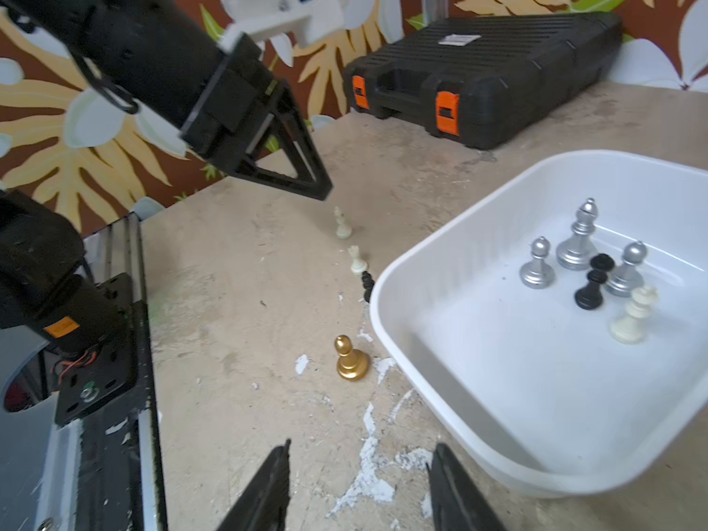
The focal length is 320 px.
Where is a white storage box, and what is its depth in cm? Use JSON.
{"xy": [543, 390], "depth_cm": 21.2}
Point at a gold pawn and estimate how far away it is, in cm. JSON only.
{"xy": [350, 359], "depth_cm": 24.9}
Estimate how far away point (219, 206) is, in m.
0.522
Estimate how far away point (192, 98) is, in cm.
19.0
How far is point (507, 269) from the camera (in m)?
0.285
